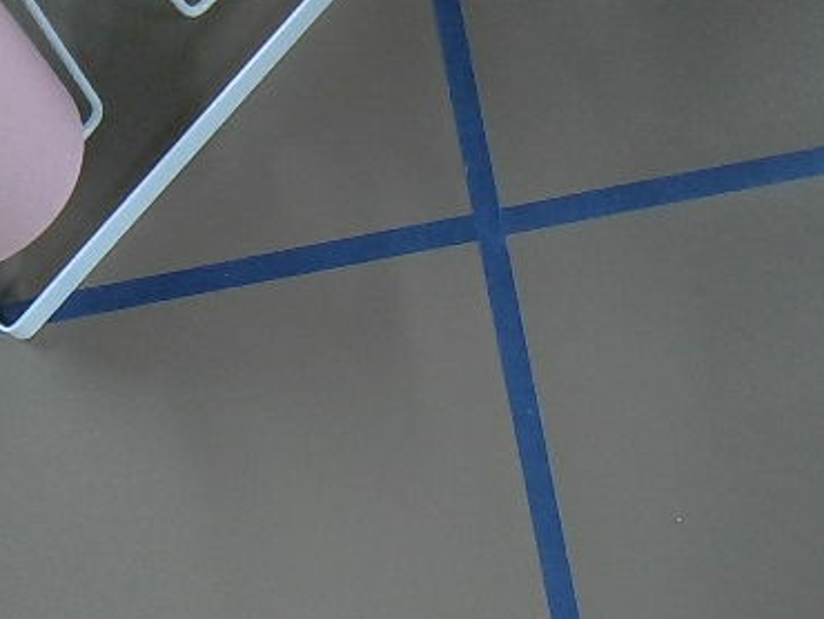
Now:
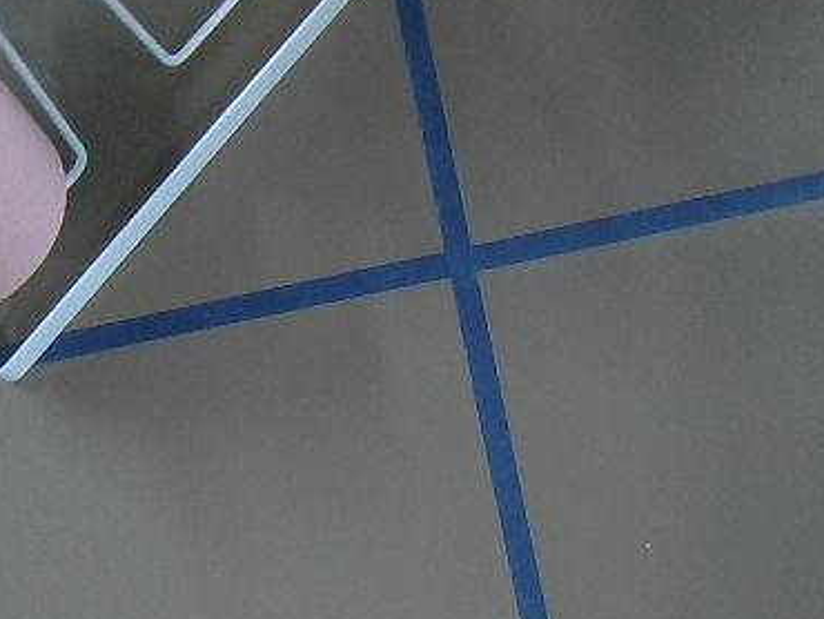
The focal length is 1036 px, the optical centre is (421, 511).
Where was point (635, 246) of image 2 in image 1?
[669, 211]
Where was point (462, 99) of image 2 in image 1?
[492, 56]
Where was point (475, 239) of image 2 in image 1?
[504, 202]
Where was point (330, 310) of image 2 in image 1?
[353, 272]
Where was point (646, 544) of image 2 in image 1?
[675, 519]
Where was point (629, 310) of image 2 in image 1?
[661, 278]
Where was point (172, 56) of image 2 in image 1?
[193, 7]
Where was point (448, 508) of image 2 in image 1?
[471, 479]
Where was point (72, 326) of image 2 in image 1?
[86, 283]
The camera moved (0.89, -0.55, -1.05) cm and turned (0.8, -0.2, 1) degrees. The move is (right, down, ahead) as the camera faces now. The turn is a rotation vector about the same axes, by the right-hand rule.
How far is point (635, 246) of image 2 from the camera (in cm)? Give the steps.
In image 1: (669, 211)
Lens distortion: small
Without the rotation = (669, 211) rotated by (-0.8, 0.2, -1) degrees = (667, 222)
Parallax in x = 667 - 635 = 32 px
Pixels from centre = 667 - 421 = 246 px
Depth = (focal length * move right - pixels from centre * move ahead) / parallax = (1036 * 0.89 - 246 * (-1.05)) / 32 = (922.04 - (-258.3)) / 32 = 1180.34 / 32 = 36.9 cm
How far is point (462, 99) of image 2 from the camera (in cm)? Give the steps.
In image 1: (492, 56)
Lens distortion: small
Without the rotation = (492, 56) rotated by (-0.8, 0.2, -1) degrees = (487, 72)
Parallax in y = 72 - 99 = -27 px
Pixels from centre = 72 - 511 = -439 px
Depth = (focal length * move down - pixels from centre * move ahead) / parallax = (1036 * (-0.55) - (-439) * (-1.05)) / (-27) = (-569.8 - 460.95) / (-27) = -1030.75 / (-27) = 38.2 cm
